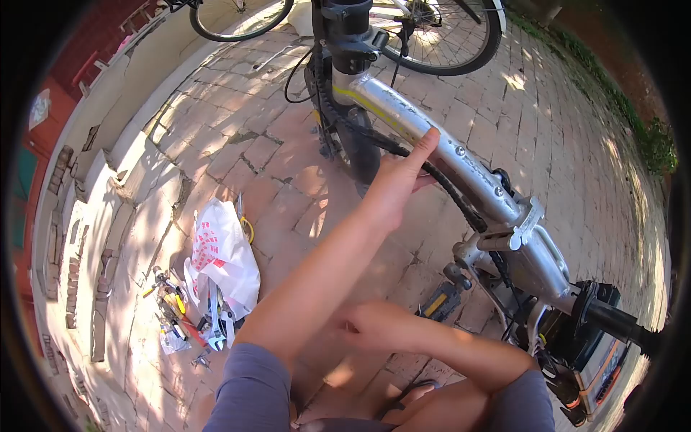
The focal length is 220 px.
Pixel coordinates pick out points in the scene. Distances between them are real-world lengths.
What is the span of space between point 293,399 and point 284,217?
2.068ft

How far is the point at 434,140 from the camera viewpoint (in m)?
0.219

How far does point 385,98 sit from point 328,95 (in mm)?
131

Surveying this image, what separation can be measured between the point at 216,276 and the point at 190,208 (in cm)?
38.9

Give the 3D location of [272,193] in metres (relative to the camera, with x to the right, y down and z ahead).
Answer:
(-0.253, -0.100, 0.709)

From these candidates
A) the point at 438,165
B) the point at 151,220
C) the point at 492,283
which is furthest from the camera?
the point at 151,220

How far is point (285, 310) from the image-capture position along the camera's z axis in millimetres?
224

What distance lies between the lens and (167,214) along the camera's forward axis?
705 millimetres

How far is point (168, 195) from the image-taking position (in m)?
0.719

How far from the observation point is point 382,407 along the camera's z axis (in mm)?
541

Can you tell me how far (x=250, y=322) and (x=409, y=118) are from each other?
1.011 ft

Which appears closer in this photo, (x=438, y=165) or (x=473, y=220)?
(x=438, y=165)

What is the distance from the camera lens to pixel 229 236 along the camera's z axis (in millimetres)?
529

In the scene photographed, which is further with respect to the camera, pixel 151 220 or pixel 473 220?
pixel 151 220

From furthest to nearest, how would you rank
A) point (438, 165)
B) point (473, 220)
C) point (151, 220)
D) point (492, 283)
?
1. point (151, 220)
2. point (492, 283)
3. point (473, 220)
4. point (438, 165)

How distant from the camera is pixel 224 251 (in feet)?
1.784

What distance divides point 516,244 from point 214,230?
2.076 feet

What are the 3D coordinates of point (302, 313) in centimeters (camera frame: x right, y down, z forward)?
(-5.0, 10.0, 22.7)

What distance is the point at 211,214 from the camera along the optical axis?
0.493 m

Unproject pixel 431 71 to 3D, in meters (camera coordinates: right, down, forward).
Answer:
(0.393, -0.715, 0.801)

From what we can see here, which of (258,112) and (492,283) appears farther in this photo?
(258,112)

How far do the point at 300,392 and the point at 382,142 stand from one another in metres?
0.755

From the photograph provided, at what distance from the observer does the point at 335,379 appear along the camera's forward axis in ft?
1.852
